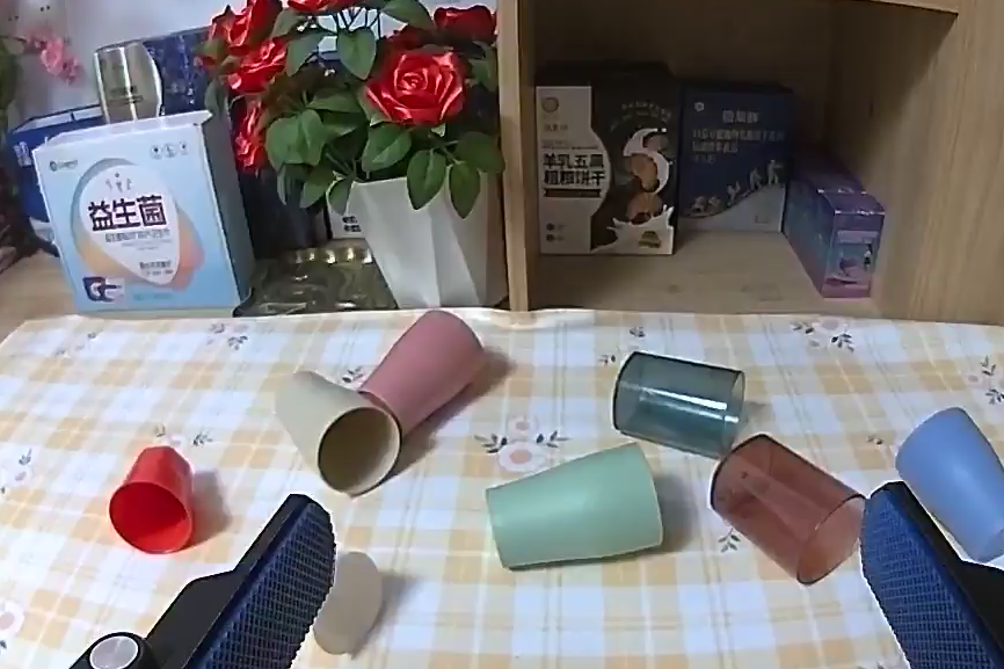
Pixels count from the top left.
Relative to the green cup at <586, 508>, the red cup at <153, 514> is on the left in the image.
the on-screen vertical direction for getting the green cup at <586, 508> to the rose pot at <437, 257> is up
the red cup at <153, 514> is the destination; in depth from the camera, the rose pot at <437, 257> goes closer
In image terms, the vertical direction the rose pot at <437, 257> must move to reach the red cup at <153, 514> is down.
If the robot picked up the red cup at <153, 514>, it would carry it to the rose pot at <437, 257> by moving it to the right in the frame.
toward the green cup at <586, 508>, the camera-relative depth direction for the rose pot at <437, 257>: closer
